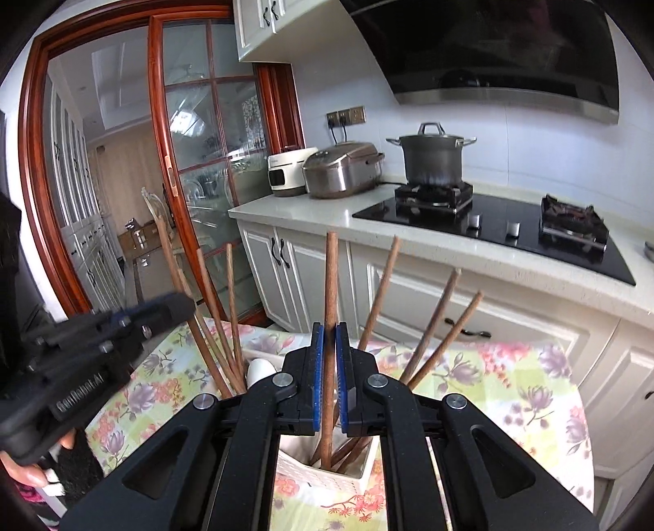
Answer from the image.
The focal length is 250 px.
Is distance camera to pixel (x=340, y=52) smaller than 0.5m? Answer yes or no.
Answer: No.
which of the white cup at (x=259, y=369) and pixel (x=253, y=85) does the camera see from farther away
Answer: Pixel (x=253, y=85).
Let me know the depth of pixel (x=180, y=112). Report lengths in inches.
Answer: About 38.2in.
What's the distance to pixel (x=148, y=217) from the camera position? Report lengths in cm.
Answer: About 458.5cm.
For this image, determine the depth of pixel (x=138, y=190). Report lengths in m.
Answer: About 4.158m.
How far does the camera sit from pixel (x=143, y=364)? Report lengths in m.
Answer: About 0.408m.
